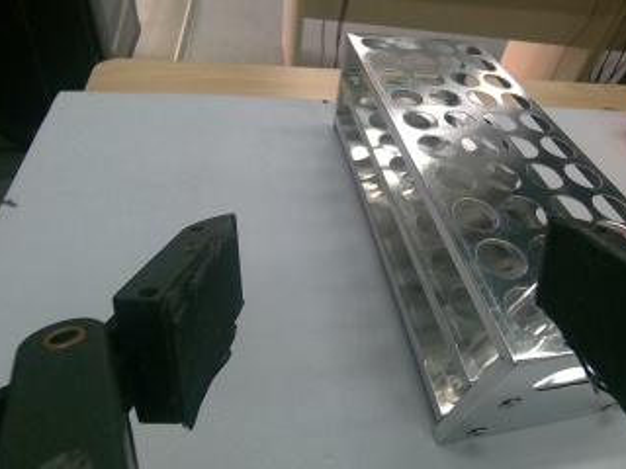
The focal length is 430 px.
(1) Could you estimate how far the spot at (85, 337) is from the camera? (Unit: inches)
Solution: 2.5
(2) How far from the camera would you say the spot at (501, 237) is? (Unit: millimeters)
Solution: 160
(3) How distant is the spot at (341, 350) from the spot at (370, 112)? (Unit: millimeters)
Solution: 150
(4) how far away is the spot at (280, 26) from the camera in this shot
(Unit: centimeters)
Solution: 219.2
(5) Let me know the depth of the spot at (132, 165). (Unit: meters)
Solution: 0.283
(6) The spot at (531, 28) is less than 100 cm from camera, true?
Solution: No.
